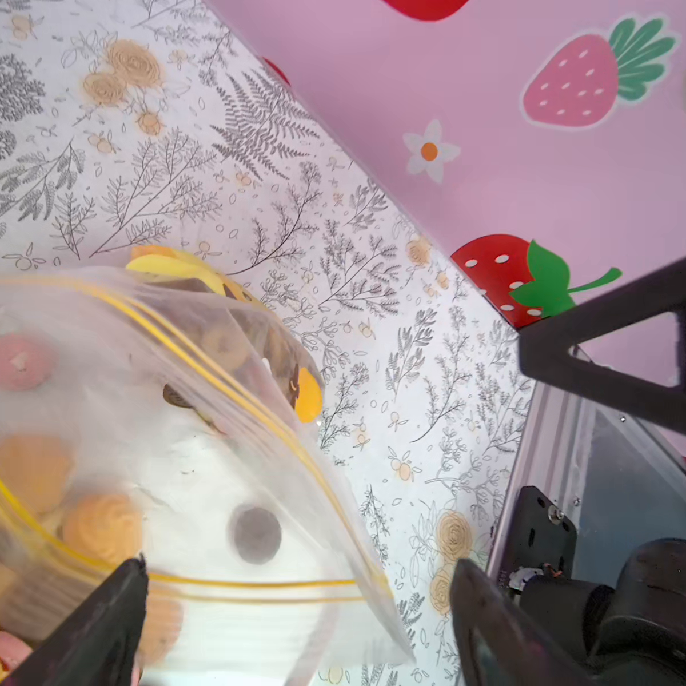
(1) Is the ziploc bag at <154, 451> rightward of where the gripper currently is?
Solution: no
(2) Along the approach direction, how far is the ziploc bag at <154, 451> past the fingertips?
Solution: 12.0cm.
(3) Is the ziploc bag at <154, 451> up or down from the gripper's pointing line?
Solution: Down.
